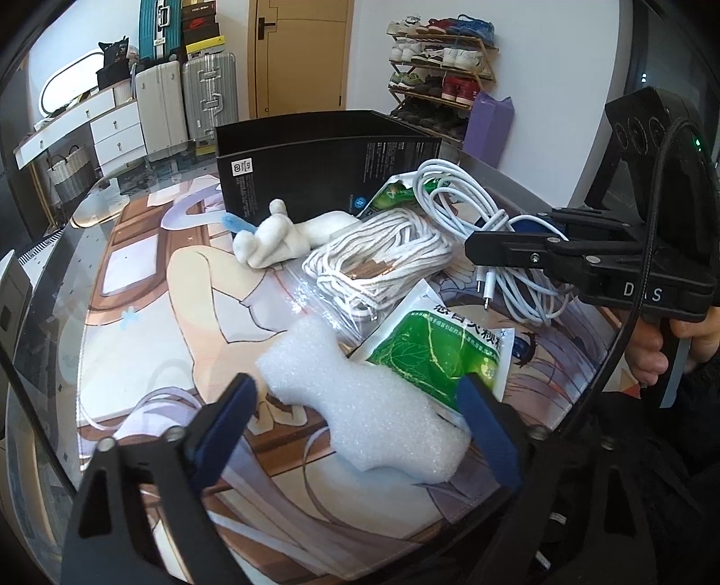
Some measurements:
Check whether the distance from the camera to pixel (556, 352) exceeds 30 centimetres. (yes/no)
no

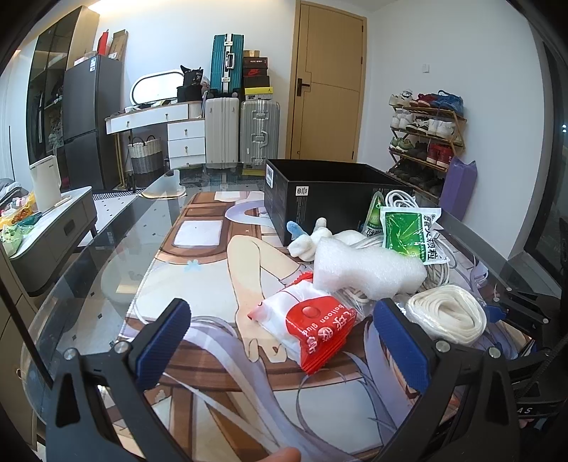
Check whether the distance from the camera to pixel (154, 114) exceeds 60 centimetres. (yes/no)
yes

